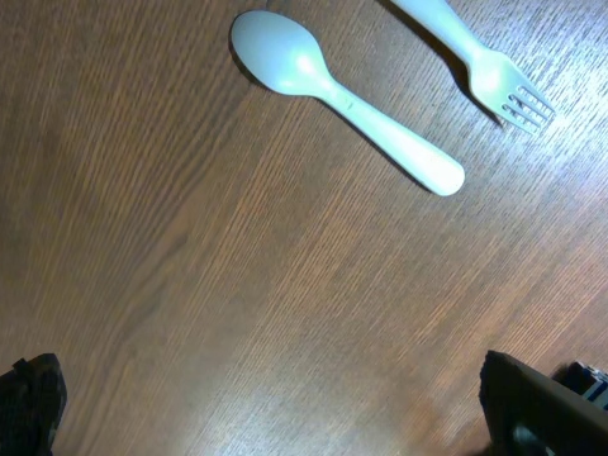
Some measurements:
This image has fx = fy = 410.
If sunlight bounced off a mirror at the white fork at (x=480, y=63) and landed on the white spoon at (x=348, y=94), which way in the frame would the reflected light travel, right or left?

Left

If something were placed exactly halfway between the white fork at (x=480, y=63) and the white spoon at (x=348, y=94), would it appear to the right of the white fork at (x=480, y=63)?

No

